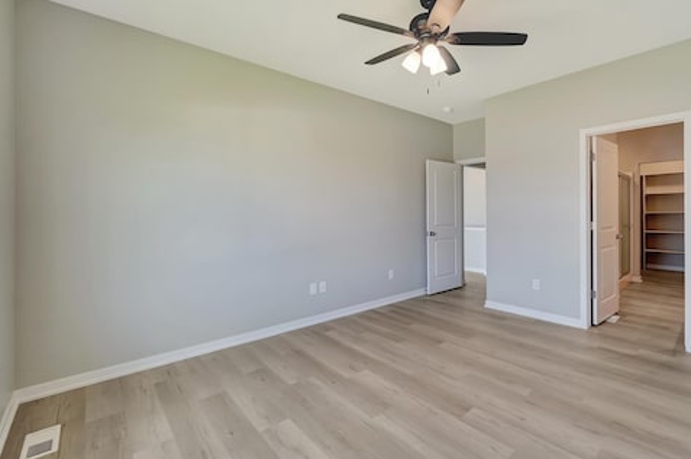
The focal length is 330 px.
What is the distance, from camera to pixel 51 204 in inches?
100

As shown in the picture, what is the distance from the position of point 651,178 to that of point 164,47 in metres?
8.17

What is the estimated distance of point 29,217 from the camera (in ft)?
8.17

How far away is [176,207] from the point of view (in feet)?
9.78

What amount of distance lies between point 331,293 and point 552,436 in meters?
2.57

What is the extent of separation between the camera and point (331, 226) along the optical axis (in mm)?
3909

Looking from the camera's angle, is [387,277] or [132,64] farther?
[387,277]

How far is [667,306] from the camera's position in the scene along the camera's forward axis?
3.73 meters

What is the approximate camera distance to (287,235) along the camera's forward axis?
3590 mm

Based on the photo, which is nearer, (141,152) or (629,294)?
(141,152)

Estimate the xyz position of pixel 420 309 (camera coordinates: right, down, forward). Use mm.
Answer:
(992, 999, 4154)

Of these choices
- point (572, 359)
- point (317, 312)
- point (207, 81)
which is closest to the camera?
point (572, 359)

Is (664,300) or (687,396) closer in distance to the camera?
(687,396)

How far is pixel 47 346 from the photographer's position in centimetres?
258

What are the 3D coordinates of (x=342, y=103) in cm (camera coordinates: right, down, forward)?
(0, -152, 395)

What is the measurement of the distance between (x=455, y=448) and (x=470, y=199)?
6.57 metres

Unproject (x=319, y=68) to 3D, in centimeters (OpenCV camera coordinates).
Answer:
(-23, -163, 334)

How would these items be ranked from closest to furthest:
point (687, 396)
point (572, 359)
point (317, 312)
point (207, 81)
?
point (687, 396), point (572, 359), point (207, 81), point (317, 312)

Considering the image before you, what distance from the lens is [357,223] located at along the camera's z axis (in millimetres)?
4130

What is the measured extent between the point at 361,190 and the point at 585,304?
276cm

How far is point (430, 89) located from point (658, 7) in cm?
206

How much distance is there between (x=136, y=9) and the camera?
8.34 feet

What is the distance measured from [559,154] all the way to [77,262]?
439 centimetres
